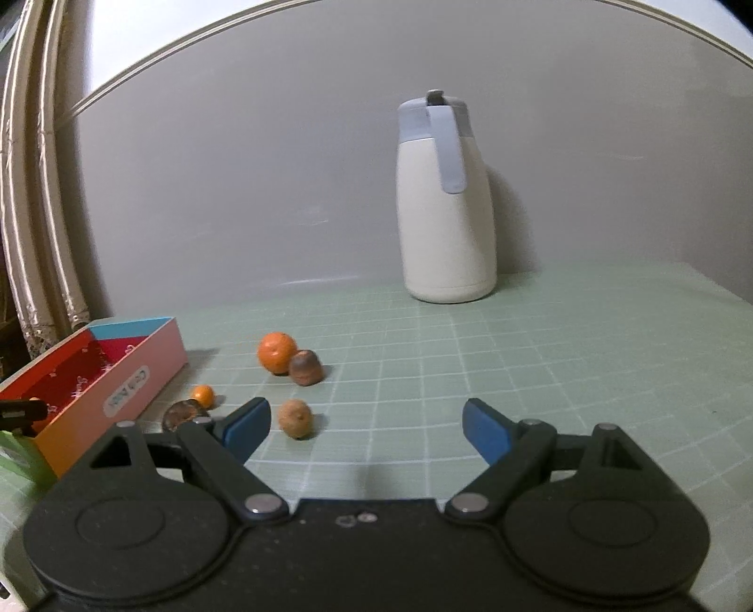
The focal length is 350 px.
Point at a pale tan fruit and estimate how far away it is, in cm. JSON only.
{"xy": [294, 416], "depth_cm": 23.4}
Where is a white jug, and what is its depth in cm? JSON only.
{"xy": [445, 202], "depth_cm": 39.5}
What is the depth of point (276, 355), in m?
0.32
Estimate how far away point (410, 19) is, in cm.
41.6
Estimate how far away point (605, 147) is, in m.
0.44
